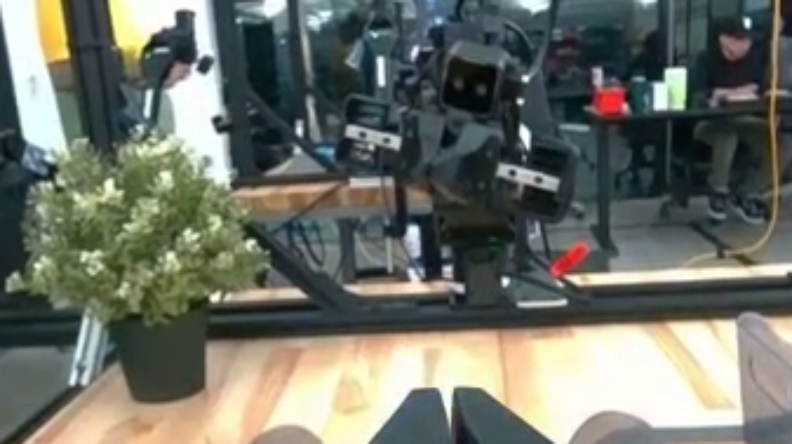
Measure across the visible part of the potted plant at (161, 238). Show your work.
Real size ~ 13.6 cm
Opposite edges: (94, 315), (213, 181)
Size in the image = sqrt((213 - 94)**2 + (315 - 181)**2) = 179 px
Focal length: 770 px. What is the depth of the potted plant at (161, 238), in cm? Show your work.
Distance = focal length * real size / size in the image = 770 * 13.6 / 179 = 58.5 cm
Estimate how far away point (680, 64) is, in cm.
446.0
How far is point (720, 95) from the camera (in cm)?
433.1
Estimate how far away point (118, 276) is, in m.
0.563
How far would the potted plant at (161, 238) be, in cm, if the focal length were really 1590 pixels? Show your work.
Distance = focal length * real size / size in the image = 1590 * 13.6 / 179 = 120.8 cm
